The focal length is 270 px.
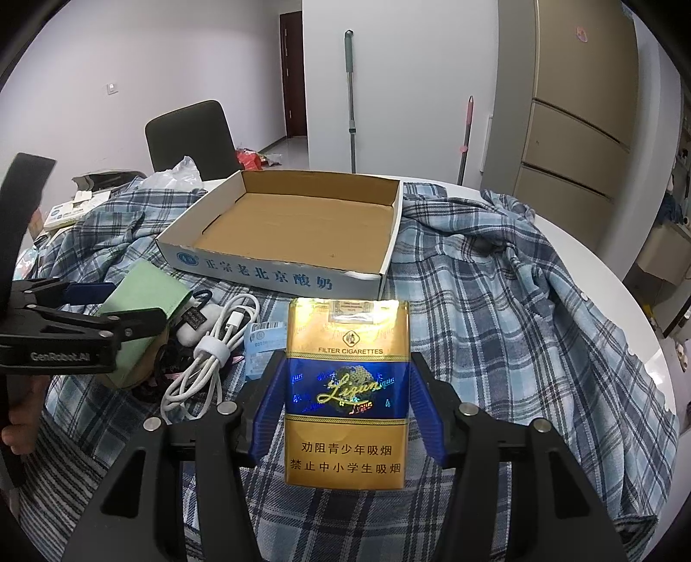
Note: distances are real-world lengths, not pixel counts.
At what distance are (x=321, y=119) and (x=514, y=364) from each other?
1385mm

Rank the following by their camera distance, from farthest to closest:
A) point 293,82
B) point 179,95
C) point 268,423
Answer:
point 293,82 > point 179,95 > point 268,423

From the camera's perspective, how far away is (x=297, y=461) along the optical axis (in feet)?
0.302

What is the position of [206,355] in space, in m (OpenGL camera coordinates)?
(-0.094, -0.045, -0.161)

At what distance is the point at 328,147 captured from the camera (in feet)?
4.160

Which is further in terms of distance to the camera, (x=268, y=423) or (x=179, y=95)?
(x=179, y=95)

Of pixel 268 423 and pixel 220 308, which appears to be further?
pixel 220 308

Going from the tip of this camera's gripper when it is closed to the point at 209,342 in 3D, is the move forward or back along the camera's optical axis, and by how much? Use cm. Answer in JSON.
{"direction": "forward", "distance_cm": 3.5}

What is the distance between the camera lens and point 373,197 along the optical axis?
333 mm

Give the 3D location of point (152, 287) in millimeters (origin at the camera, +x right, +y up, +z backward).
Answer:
(-151, 1, -170)

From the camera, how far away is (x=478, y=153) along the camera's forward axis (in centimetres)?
111.5

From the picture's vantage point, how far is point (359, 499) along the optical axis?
11.2cm

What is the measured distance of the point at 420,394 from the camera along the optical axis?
89 millimetres

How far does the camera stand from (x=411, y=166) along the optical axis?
125.4 cm

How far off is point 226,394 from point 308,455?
95mm

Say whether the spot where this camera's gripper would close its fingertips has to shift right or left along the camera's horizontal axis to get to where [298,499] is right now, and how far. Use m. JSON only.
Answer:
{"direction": "left", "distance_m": 0.026}

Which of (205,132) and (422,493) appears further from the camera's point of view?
(205,132)

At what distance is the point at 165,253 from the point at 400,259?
252mm

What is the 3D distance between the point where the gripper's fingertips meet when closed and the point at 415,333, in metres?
0.090

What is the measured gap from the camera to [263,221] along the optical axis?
314mm

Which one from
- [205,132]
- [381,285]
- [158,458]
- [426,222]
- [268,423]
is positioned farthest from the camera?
[205,132]

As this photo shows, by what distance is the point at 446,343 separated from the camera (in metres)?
0.179

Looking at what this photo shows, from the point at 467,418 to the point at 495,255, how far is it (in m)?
0.243

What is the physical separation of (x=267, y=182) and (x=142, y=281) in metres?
0.241

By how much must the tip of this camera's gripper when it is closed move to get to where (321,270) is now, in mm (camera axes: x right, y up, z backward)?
(-17, 50, -67)

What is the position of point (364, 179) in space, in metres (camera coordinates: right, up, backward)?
(0.026, 0.140, -0.319)

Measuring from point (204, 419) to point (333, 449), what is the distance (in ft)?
0.178
